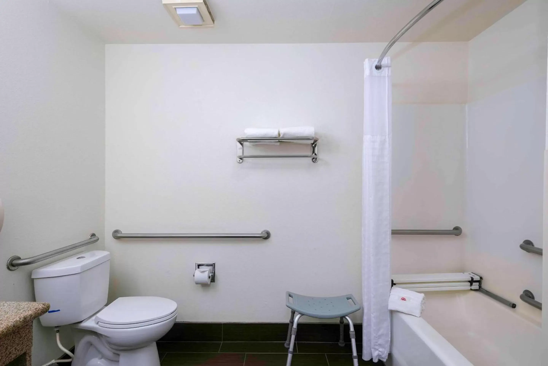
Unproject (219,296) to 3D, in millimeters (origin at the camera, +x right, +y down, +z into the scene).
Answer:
(-409, 845, 1979)

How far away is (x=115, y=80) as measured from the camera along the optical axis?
77.3 inches

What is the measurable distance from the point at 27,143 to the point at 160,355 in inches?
61.1

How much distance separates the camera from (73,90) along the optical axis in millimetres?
1684

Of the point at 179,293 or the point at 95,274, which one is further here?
the point at 179,293

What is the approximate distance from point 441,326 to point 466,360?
2.24ft

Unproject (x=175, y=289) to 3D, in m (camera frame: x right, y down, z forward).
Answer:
(-0.74, 0.80, 1.98)

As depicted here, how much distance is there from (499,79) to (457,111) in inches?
11.7

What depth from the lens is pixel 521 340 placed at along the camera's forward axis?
1455 millimetres

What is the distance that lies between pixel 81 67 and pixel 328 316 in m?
2.21

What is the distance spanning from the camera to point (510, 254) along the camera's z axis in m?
1.62

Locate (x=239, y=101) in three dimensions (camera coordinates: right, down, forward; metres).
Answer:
(-0.26, -0.61, 1.97)

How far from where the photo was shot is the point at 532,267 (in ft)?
4.86

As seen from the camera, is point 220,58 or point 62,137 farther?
point 220,58

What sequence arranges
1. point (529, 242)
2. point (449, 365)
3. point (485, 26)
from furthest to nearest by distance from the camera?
point (485, 26)
point (529, 242)
point (449, 365)

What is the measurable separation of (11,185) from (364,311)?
204 cm

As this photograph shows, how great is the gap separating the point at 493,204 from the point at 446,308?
2.51 feet

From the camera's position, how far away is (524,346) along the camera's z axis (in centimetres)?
143

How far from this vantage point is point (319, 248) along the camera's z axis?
1.97 metres

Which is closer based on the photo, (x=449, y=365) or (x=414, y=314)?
(x=449, y=365)

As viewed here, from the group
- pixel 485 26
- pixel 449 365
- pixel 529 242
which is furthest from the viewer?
pixel 485 26

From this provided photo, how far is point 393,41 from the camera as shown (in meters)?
1.49

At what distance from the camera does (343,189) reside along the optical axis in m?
1.96
